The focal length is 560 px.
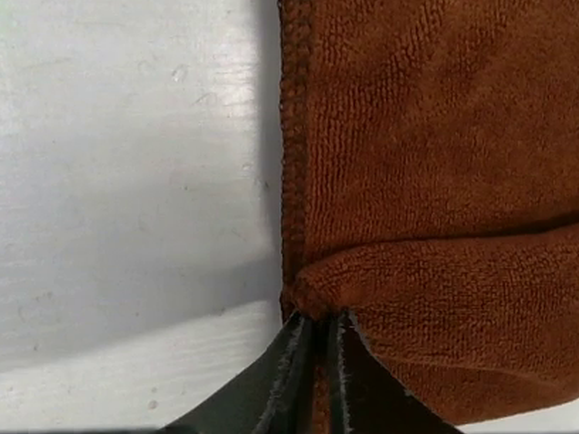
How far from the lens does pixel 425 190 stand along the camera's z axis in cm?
14.7

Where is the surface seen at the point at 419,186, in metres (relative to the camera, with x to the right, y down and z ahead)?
(0.035, -0.008, 0.146)

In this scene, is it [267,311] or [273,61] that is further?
[267,311]

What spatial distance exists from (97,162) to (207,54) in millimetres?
35

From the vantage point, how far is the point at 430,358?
154 millimetres

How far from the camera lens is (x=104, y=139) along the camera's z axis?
12.9 centimetres

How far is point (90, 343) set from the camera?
0.152 meters

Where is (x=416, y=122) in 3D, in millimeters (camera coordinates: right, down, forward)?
(32, -24, 137)

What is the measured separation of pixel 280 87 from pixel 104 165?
0.145 ft

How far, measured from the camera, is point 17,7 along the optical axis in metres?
0.113

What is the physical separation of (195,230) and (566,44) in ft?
0.359

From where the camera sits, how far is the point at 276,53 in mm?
130

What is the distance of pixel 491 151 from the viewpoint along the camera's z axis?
14.8 centimetres

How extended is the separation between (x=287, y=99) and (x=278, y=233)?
4.1 centimetres

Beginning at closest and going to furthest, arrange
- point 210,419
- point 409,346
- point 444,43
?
point 210,419
point 444,43
point 409,346

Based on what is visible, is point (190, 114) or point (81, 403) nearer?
point (190, 114)

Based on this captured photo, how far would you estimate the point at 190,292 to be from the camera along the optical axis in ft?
0.504

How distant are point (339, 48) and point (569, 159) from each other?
0.269ft

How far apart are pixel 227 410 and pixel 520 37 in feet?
0.370

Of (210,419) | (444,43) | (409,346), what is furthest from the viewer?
(409,346)

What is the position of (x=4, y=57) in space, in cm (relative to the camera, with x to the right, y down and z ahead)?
(-5.6, -3.1, 11.6)

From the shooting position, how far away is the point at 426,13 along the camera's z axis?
0.123 metres

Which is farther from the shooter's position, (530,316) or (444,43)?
(530,316)
